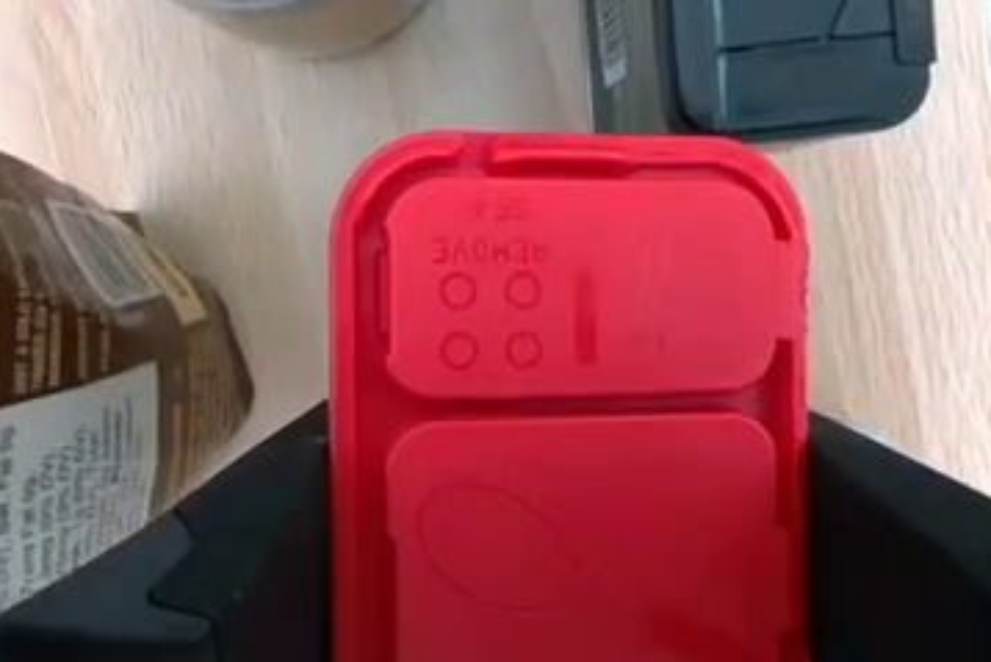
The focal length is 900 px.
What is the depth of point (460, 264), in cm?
8.3
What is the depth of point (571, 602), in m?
0.08
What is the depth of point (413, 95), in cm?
18.4
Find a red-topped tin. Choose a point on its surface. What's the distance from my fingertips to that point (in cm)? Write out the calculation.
Where the fingertips would meet: at (569, 439), depth: about 10.9 cm
Red-topped tin: at (566, 458), depth: about 8.3 cm
Ahead = object depth - fingertip depth = 8.3 - 10.9 = -2.6 cm
Right of the fingertips: about -0.3 cm
Down from the fingertips: about -0.3 cm
Distance = sqrt(ahead^2 + right^2 + down^2) = sqrt((-2.6)^2 + (-0.3)^2 + (-0.3)^2) = 2.6 cm
